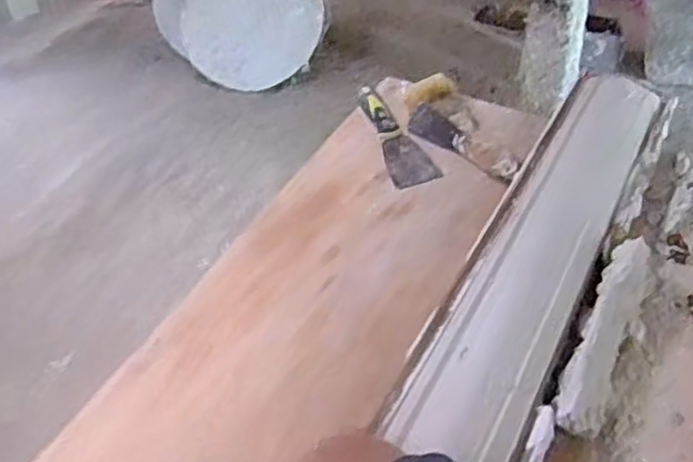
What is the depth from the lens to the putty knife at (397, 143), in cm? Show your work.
Edges: (361, 89), (435, 180)
True size parallel to the image plane ≈ 14.7 cm
Size in pixels = sqrt((435 - 361)^2 + (180 - 89)^2) = 117 px
Focal length ≈ 720 px
Distance = focal length * true size / size in pixels = 720 * 14.7 / 117 = 90.5 cm
